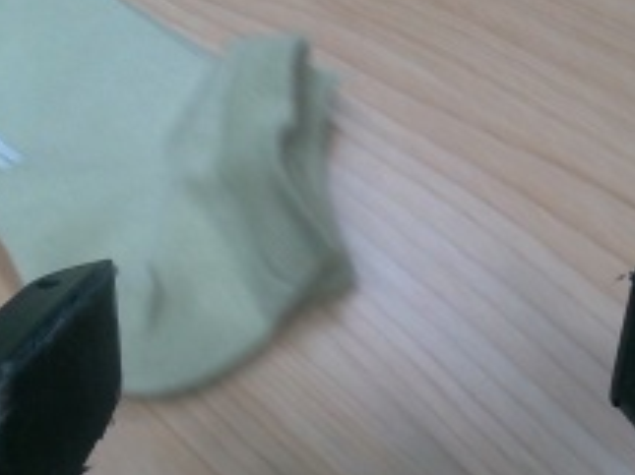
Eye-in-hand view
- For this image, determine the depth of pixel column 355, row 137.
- approximately 18.1 cm
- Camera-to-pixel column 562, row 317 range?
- approximately 14.8 cm
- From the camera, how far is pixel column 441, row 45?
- approximately 19.9 cm
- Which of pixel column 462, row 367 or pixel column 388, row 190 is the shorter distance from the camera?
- pixel column 462, row 367
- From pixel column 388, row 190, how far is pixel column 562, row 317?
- approximately 5.3 cm
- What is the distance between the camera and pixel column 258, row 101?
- approximately 15.5 cm
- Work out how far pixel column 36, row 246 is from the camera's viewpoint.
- approximately 15.7 cm
